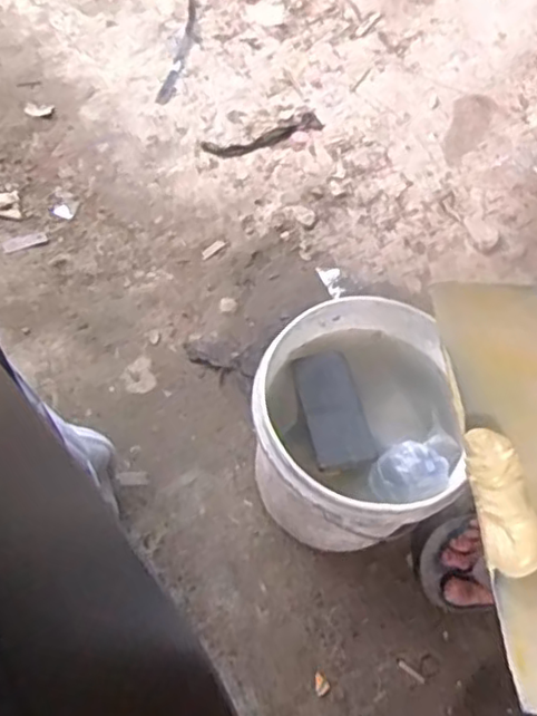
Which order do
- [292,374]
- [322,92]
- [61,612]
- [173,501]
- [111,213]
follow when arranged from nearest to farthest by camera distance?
[61,612]
[292,374]
[173,501]
[111,213]
[322,92]

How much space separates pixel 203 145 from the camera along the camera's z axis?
1230mm

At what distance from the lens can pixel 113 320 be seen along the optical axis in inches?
42.02

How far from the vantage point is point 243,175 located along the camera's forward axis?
120.8cm

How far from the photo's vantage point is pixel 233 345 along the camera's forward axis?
3.456ft

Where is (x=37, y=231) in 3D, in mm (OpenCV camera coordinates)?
(-372, -204, 1145)

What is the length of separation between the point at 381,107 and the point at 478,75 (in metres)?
0.208

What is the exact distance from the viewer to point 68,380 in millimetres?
1014

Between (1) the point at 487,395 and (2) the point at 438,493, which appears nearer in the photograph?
(1) the point at 487,395

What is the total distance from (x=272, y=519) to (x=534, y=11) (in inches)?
44.99

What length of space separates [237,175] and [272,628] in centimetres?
73.0

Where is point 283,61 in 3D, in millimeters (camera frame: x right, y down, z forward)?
(29, -557, 1330)

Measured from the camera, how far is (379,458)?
79.3 cm

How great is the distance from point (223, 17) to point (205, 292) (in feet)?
2.052

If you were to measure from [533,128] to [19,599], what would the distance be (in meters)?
1.138

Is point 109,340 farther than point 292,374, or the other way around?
point 109,340

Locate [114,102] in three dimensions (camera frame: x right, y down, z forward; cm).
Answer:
(-27.2, -45.2, 125.5)

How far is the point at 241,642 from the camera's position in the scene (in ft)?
2.851

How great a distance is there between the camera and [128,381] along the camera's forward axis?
102.1 cm

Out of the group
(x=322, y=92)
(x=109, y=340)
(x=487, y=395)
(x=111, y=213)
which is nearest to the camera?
(x=487, y=395)

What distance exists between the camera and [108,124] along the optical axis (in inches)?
48.28

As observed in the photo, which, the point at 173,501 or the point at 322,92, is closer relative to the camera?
the point at 173,501

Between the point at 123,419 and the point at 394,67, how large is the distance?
84.8cm
